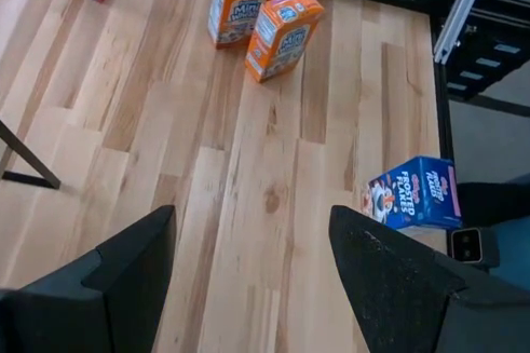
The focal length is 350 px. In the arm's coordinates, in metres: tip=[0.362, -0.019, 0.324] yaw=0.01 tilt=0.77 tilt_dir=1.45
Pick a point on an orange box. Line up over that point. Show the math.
Orange box: pixel (291, 13)
Spot straight below the gripper: (200, 291)
Gap right in the picture ≈ 0.096 m
Gap up in the picture ≈ 0.312 m
Picture right, in the arm's axes = (cos(yaw), sin(yaw)) = (cos(0.01), sin(0.01)) = (1.000, 0.010)
Picture up, in the arm's axes = (-sin(yaw), cos(yaw)) = (-0.010, 1.000)
Move = gap right × picture right + gap up × picture up = 0.096 × (1.000, 0.010) + 0.312 × (-0.010, 1.000) = (0.093, 0.313) m
New position = tip + move = (0.362, -0.019) + (0.093, 0.313) = (0.455, 0.294) m
Length of the move = √(0.093² + 0.313²) = 0.327 m
Already lined up (within 0.02 m)? 0.327 ≥ 0.02, so no
